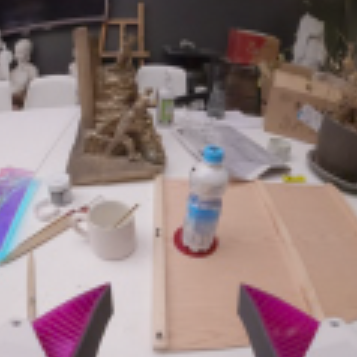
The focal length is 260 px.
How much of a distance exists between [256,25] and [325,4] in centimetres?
106.7

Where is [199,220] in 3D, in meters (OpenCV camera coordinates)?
(0.036, 0.071, 0.444)

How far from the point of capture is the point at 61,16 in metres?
1.958

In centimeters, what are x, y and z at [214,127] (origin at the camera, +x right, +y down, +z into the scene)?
(14.4, -20.6, 103.4)

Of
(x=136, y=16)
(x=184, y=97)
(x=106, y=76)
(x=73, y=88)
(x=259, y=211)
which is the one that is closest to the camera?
(x=259, y=211)

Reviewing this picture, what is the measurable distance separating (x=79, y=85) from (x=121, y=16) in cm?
200.8

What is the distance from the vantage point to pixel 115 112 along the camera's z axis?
0.742 meters

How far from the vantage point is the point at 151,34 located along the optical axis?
2.281 m

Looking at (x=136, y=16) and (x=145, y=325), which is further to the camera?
(x=136, y=16)

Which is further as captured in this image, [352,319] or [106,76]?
[106,76]

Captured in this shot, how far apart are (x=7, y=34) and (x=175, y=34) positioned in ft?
5.788

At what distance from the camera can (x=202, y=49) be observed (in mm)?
2256

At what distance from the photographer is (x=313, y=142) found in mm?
1055

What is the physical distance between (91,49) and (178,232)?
0.547 meters

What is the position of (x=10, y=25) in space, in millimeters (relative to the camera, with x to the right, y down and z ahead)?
(-1684, -1572, 1860)

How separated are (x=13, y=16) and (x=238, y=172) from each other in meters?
2.668

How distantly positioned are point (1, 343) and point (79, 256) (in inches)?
16.38

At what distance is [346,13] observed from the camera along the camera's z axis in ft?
8.077

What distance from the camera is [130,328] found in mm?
349

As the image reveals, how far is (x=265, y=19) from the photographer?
90.44 inches

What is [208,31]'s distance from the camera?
2.325m

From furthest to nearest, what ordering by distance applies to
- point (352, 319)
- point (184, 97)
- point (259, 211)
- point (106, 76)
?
point (184, 97)
point (106, 76)
point (259, 211)
point (352, 319)

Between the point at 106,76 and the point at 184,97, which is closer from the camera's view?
the point at 106,76
